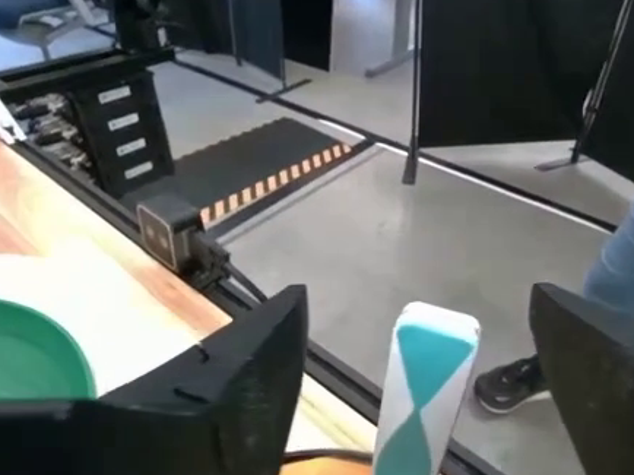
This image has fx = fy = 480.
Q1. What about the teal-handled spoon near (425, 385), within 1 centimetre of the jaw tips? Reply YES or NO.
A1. NO

